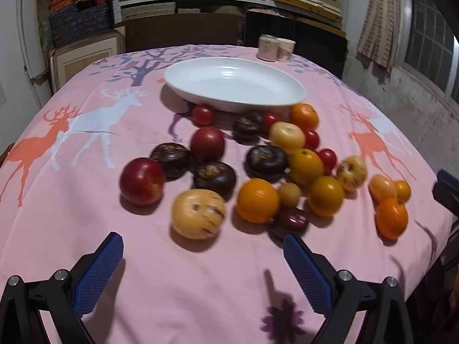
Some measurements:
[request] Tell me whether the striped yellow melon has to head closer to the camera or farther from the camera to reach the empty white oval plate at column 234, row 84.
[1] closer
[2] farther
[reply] 2
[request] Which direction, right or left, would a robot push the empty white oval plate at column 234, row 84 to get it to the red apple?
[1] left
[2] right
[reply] 1
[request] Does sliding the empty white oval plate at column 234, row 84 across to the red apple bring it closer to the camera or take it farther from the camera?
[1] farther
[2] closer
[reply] 2
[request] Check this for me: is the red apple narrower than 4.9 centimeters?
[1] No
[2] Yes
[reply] 2
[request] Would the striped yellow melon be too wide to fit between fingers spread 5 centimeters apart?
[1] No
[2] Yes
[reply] 1
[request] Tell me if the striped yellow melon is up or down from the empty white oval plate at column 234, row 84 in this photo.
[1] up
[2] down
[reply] 2
